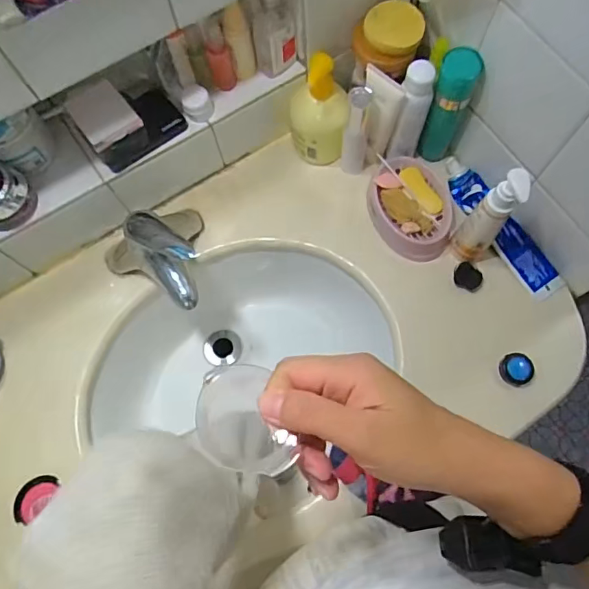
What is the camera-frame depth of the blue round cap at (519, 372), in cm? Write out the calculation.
Edges: (498, 369), (535, 369)
Physical span across the line of sight ≈ 4.7 cm
Apparent span = 535 - 498 = 37 px
Focal length ≈ 490 px
Depth = focal length × physical span / apparent span = 490 × 4.7 / 37 = 62.2 cm
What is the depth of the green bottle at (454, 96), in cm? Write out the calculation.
Edges: (470, 47), (427, 161)
Physical span across the line of sight ≈ 16.2 cm
Apparent span = √((470 - 427)² + (161 - 47)²) = 122 px
Depth = focal length × physical span / apparent span = 490 × 16.2 / 122 = 65.1 cm
